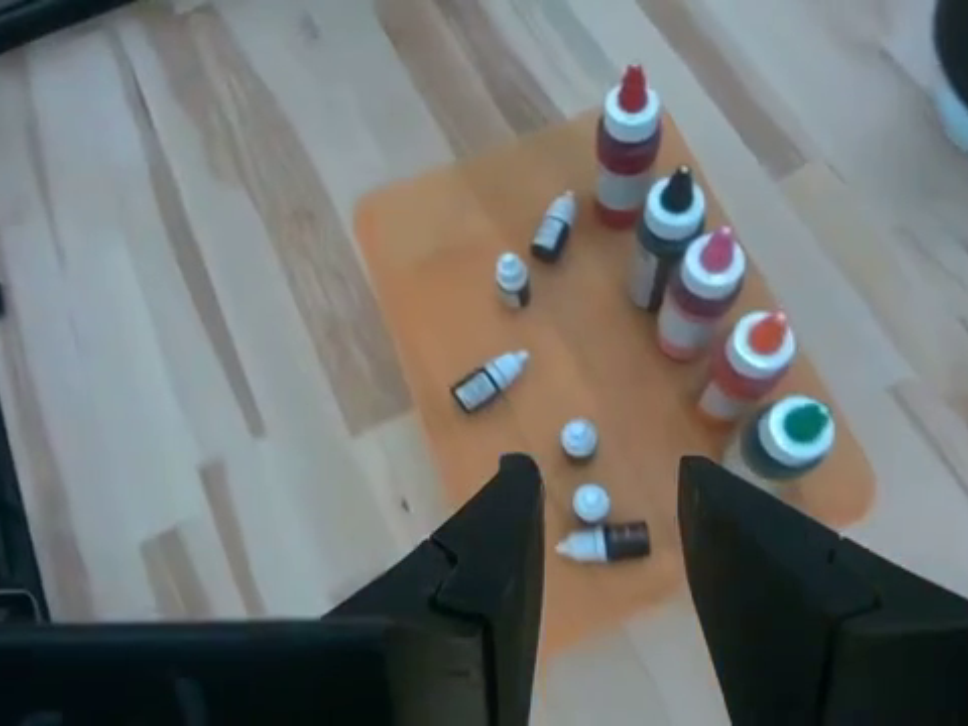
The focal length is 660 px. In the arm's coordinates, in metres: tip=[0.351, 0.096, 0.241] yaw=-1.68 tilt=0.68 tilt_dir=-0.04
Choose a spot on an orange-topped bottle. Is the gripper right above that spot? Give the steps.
Orange-topped bottle: at (759, 359)
Spot straight below the gripper: (594, 552)
Error right in the picture ≈ 0.071 m
Error up in the picture ≈ 0.076 m
Picture right, in the arm's axes = (cos(yaw), sin(yaw)) = (cos(-1.68), sin(-1.68)) = (-0.109, -0.994)
Picture up, in the arm's axes = (-sin(yaw), cos(yaw)) = (0.994, -0.109)
Move = error right × picture right + error up × picture up = 0.071 × (-0.109, -0.994) + 0.076 × (0.994, -0.109) = (0.068, -0.079) m
Goal = tip + move = (0.351, 0.096) + (0.068, -0.079) = (0.419, 0.017) m
Distance to move = √(0.068² + (-0.079)²) = 0.104 m
Lined up (within 0.02 m)? 0.104 ≥ 0.02, so no
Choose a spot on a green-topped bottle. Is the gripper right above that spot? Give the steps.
Green-topped bottle: at (793, 432)
Spot straight below the gripper: (594, 552)
Error right in the picture ≈ 0.083 m
Error up in the picture ≈ 0.045 m
Picture right, in the arm's axes = (cos(yaw), sin(yaw)) = (cos(-1.68), sin(-1.68)) = (-0.109, -0.994)
Picture up, in the arm's axes = (-sin(yaw), cos(yaw)) = (0.994, -0.109)
Move = error right × picture right + error up × picture up = 0.083 × (-0.109, -0.994) + 0.045 × (0.994, -0.109) = (0.036, -0.087) m
Goal = tip + move = (0.351, 0.096) + (0.036, -0.087) = (0.387, 0.009) m
Distance to move = √(0.036² + (-0.087)²) = 0.094 m
Lined up (within 0.02 m)? 0.094 ≥ 0.02, so no
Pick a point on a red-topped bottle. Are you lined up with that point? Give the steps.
Red-topped bottle: at (628, 130)
Spot straight below the gripper: (594, 552)
Error right in the picture ≈ 0.019 m
Error up in the picture ≈ 0.202 m
Picture right, in the arm's axes = (cos(yaw), sin(yaw)) = (cos(-1.68), sin(-1.68)) = (-0.109, -0.994)
Picture up, in the arm's axes = (-sin(yaw), cos(yaw)) = (0.994, -0.109)
Move = error right × picture right + error up × picture up = 0.019 × (-0.109, -0.994) + 0.202 × (0.994, -0.109) = (0.199, -0.041) m
Goal = tip + move = (0.351, 0.096) + (0.199, -0.041) = (0.550, 0.055) m
Distance to move = √(0.199² + (-0.041)²) = 0.203 m
Lined up (within 0.02 m)? 0.203 ≥ 0.02, so no
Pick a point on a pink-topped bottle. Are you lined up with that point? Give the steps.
Pink-topped bottle: at (708, 285)
Spot straight below the gripper: (594, 552)
Error right in the picture ≈ 0.052 m
Error up in the picture ≈ 0.113 m
Picture right, in the arm's axes = (cos(yaw), sin(yaw)) = (cos(-1.68), sin(-1.68)) = (-0.109, -0.994)
Picture up, in the arm's axes = (-sin(yaw), cos(yaw)) = (0.994, -0.109)
Move = error right × picture right + error up × picture up = 0.052 × (-0.109, -0.994) + 0.113 × (0.994, -0.109) = (0.107, -0.064) m
Goal = tip + move = (0.351, 0.096) + (0.107, -0.064) = (0.458, 0.032) m
Distance to move = √(0.107² + (-0.064)²) = 0.125 m
Lined up (within 0.02 m)? 0.125 ≥ 0.02, so no
